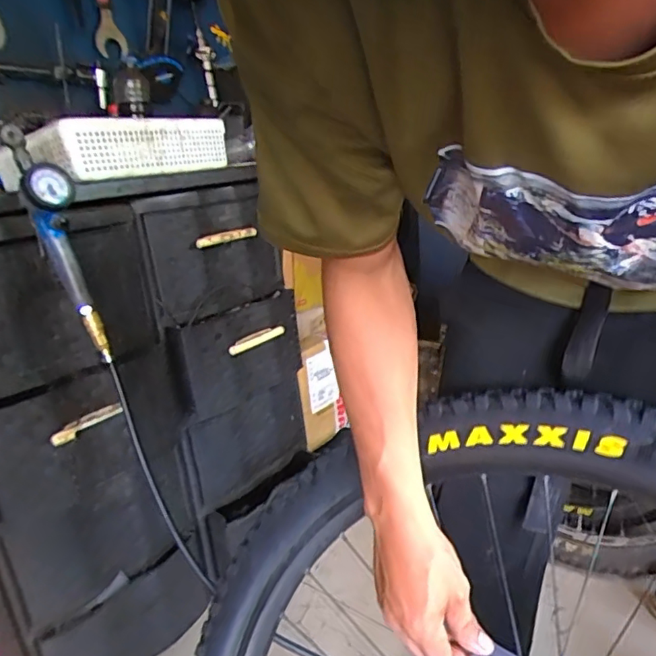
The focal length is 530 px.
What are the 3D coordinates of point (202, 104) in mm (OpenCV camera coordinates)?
(-319, -569, 1348)

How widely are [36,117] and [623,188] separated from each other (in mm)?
1026

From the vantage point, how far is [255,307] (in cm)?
105.3

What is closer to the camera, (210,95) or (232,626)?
(232,626)

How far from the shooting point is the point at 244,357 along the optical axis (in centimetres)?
103.1

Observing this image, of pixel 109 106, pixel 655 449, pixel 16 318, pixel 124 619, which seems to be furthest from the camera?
pixel 109 106

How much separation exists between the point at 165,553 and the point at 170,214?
623 mm

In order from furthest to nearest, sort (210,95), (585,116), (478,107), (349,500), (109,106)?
1. (210,95)
2. (109,106)
3. (349,500)
4. (478,107)
5. (585,116)

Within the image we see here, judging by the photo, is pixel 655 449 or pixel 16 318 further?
pixel 16 318

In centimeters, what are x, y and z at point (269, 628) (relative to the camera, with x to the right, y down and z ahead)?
(-6.5, 33.1, 58.5)

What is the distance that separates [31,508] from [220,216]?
1.910ft

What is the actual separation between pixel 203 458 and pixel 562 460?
2.438 ft

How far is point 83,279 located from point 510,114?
25.23 inches

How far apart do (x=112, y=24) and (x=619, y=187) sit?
1.256 metres

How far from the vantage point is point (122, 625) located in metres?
0.930

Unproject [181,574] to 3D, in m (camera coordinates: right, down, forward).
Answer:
(-0.279, 0.470, 1.012)

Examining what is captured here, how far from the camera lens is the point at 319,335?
54.12 inches

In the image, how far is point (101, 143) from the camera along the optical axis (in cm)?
76.9

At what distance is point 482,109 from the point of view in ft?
0.836

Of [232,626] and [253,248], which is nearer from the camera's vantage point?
[232,626]

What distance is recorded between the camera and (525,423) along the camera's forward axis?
1.596 ft

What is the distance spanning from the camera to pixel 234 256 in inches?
41.14

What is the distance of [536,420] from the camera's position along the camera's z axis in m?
0.484
